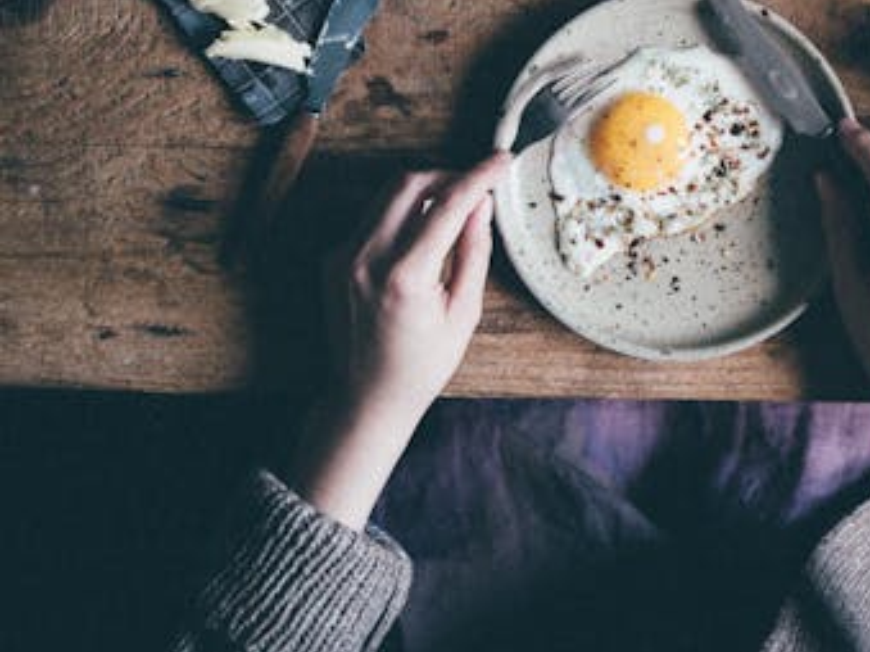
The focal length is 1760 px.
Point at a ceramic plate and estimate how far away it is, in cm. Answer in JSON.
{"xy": [686, 268], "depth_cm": 101.1}
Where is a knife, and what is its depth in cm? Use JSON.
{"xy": [784, 88], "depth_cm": 99.1}
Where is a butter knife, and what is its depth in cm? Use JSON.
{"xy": [322, 83], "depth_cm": 99.1}
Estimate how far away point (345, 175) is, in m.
1.01
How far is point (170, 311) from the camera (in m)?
1.00
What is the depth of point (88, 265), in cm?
100.1
